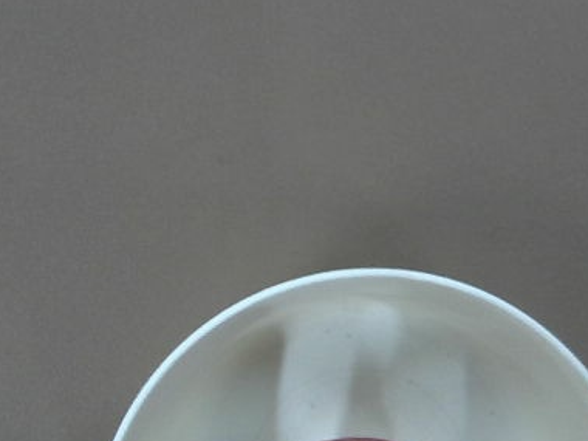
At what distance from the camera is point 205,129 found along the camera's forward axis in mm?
201

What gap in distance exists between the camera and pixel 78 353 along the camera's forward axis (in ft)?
0.662

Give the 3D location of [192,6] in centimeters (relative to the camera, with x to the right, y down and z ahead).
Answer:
(-2.8, -6.0, 20.1)

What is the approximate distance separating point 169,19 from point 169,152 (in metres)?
0.038

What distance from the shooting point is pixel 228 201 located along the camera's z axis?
7.91 inches

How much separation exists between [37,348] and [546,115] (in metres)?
0.155

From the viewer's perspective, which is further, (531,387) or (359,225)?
(359,225)

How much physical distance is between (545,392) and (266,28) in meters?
0.120

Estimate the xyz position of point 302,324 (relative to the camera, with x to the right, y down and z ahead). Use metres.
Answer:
(0.002, 0.026, 0.183)

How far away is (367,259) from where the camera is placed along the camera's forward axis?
0.199m

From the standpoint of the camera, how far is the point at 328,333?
7.25 inches

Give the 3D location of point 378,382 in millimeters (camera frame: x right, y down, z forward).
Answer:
(22, 42, 187)

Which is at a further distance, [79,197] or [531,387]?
[79,197]

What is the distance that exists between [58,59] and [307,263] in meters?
0.090

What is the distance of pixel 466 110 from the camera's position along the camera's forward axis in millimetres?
199

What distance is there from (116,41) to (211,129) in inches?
1.43

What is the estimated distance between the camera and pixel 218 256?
20.1 centimetres

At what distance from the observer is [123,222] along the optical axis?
202 mm

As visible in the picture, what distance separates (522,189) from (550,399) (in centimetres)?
5.7

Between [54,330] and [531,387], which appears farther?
[54,330]

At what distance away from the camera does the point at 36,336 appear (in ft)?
0.663
